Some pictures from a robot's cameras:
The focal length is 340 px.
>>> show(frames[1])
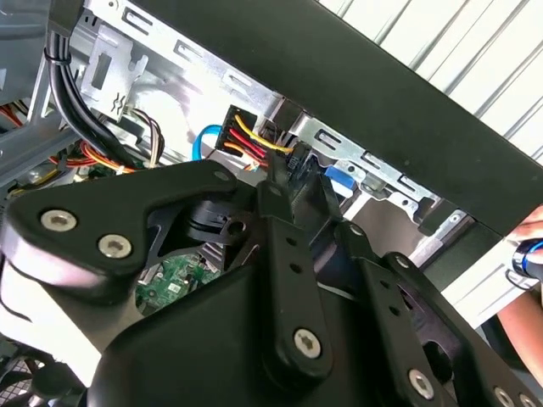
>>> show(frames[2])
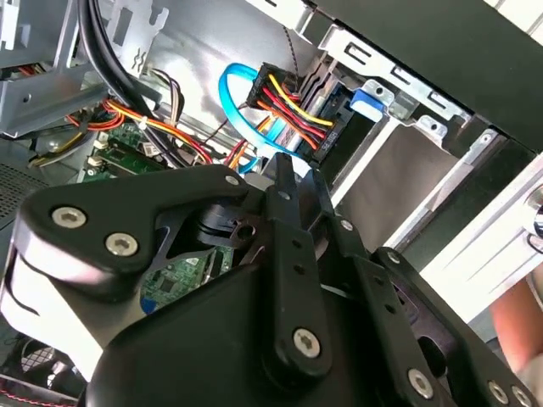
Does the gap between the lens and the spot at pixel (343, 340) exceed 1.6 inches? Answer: yes
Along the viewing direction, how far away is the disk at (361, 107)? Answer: approximately 6.6 inches
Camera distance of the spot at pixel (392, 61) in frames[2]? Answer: approximately 5.9 inches
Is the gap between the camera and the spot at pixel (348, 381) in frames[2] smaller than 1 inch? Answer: no
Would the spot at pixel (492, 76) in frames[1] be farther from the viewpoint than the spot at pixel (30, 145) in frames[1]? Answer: yes
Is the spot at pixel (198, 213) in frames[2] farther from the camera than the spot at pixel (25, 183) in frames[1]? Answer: no
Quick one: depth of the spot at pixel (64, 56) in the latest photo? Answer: approximately 8.3 inches
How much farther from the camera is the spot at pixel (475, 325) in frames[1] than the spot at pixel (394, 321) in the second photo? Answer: 13.8 inches
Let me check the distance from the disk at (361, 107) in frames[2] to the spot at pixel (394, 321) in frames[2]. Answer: approximately 4.6 inches
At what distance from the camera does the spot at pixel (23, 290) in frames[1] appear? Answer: approximately 2.7 inches
